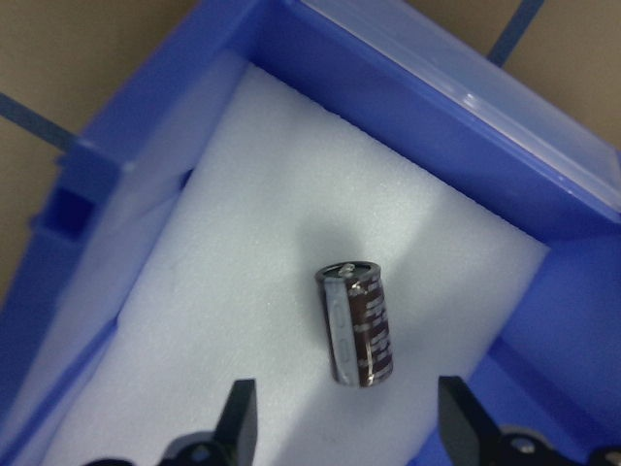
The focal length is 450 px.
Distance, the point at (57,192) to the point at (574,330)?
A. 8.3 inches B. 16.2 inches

A

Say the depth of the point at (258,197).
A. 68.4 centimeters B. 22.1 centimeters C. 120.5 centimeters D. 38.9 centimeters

B

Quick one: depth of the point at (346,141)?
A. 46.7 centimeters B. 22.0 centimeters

B

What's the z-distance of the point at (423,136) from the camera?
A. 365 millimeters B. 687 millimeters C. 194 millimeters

C

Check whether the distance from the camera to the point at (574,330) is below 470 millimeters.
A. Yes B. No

A

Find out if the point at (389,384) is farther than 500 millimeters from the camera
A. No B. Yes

A

